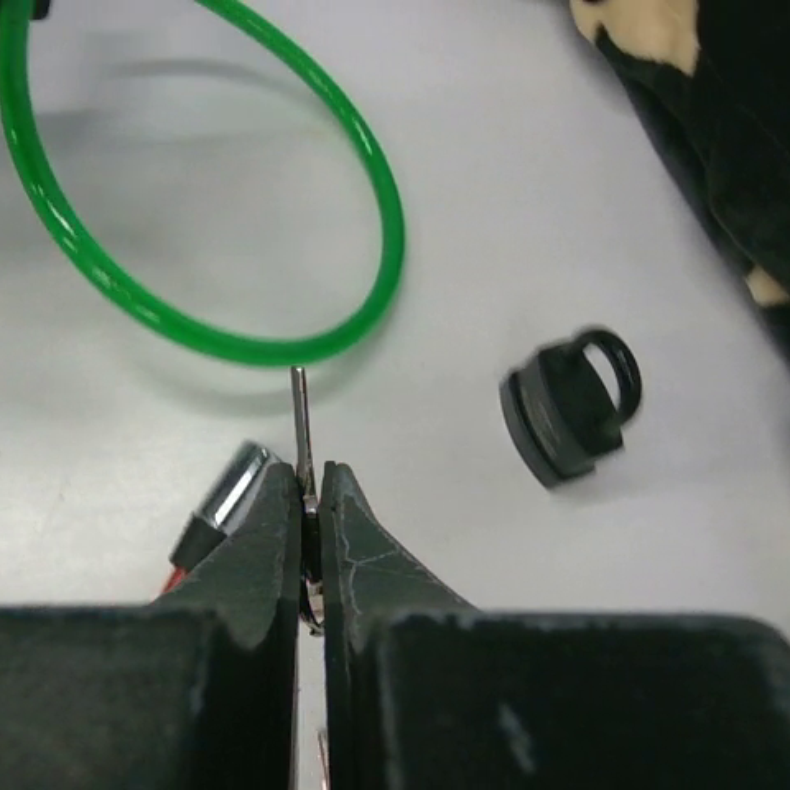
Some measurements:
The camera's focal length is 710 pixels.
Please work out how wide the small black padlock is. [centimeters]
4.9
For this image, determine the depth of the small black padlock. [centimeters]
29.0
